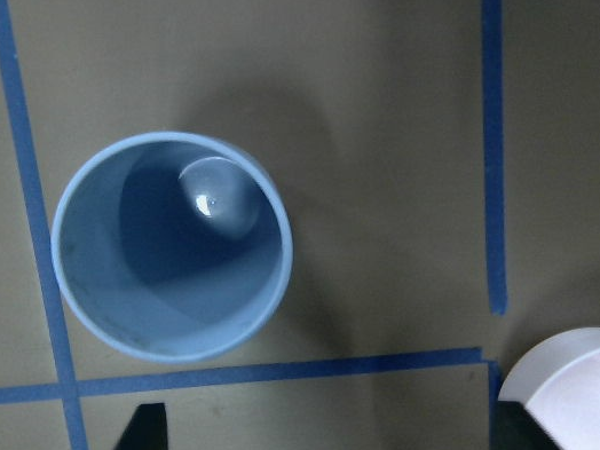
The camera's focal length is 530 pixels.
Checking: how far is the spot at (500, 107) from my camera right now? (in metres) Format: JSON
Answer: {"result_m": 0.265}
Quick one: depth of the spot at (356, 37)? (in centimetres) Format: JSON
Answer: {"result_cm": 25.7}
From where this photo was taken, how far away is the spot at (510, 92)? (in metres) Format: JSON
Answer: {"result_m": 0.263}
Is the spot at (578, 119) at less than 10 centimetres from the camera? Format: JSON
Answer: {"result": false}
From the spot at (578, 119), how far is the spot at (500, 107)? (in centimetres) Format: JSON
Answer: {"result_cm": 4.0}
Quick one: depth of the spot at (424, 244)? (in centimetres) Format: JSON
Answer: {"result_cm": 27.9}
